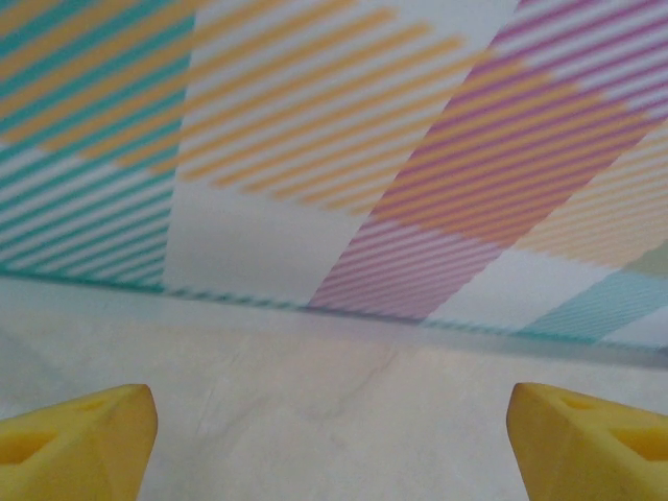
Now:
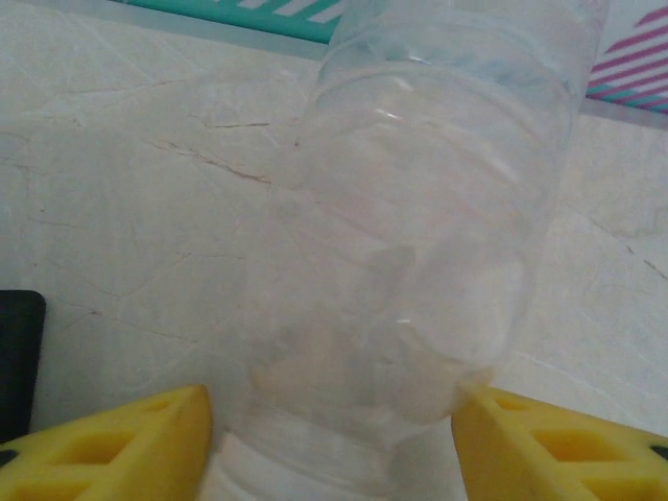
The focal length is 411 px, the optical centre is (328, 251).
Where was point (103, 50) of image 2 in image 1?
out of view
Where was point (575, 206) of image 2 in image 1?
[284, 401]
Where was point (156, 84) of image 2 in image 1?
out of view
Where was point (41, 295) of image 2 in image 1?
out of view
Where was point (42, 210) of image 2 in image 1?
out of view
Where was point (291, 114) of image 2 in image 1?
[84, 356]
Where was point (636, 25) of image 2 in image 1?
[322, 283]
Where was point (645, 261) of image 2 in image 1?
[331, 435]
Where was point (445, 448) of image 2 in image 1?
out of view
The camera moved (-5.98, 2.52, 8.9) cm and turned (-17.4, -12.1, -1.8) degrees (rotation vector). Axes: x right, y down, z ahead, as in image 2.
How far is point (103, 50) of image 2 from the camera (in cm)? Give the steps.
Match in image 1: out of view, so can't triangulate
Estimated depth: about 11.8 cm
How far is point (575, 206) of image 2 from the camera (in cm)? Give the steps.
Match in image 1: (284, 401)
Lens distortion: small
Corrected for the turn = (284, 401) rotated by (17.4, 12.1, 1.8) degrees = (369, 270)
Disparity in x = 369 - 575 = -206 px
Pixels from centre = 369 - 328 = 41 px
Depth = (focal length * move right - pixels from centre * move ahead) / disparity = (411 * (-5.98) - 41 * 8.9) / (-206) = (-2457.78 - 364.9) / (-206) = -2822.68 / (-206) = 13.7 cm
